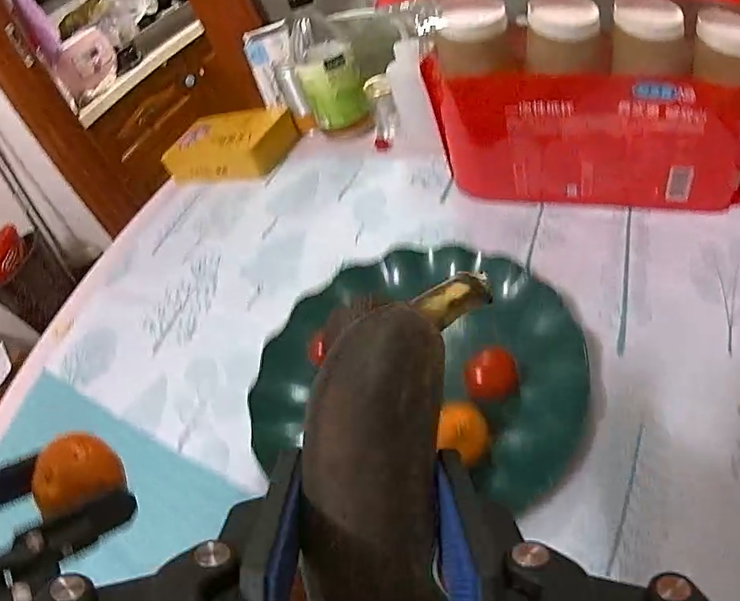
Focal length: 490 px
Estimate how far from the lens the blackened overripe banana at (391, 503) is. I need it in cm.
10.4 centimeters
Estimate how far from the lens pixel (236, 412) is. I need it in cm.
37.8 centimeters
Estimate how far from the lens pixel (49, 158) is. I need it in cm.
109.5 centimeters
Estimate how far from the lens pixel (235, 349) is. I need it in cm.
42.1 centimeters
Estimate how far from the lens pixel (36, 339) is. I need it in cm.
142.4 centimeters
